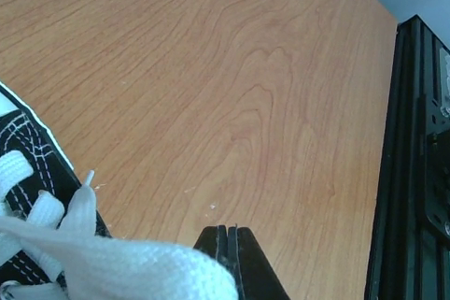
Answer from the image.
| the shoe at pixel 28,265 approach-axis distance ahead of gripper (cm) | 1 |
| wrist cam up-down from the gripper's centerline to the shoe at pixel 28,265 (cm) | 2 down |
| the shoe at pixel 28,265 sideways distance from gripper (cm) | 6 left |
